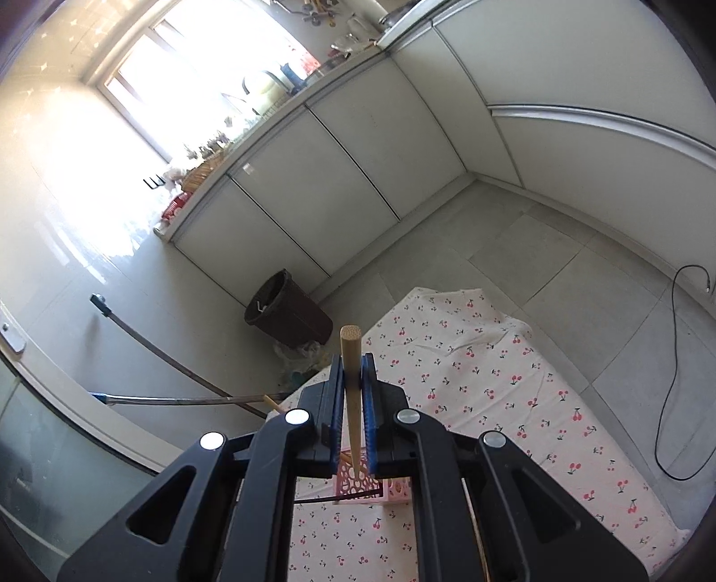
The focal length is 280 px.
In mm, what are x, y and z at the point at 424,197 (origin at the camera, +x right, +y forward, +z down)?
(317, 1149, -439)

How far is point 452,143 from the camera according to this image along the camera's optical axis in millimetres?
1019

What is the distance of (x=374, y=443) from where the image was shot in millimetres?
70

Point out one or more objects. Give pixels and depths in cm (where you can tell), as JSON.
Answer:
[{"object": "wooden chopstick", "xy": [351, 385], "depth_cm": 11.3}, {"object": "black cable", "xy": [665, 402]}, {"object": "holder", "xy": [358, 484]}]

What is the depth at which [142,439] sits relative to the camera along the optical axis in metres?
0.370

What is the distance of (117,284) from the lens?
0.652 m

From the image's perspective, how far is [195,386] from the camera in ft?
2.369

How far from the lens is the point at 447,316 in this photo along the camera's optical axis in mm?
459

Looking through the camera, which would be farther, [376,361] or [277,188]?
[277,188]

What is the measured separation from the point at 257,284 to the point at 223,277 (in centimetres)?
16.4

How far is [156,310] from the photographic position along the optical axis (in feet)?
2.491

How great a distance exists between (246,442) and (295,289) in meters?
0.972

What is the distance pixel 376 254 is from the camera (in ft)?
4.141

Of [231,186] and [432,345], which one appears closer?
[432,345]

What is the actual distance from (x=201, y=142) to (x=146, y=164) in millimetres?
374

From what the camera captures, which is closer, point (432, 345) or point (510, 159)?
point (432, 345)

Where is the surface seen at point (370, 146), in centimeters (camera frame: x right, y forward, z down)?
(6.7, 98.1, -59.5)

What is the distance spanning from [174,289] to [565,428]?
1168 mm
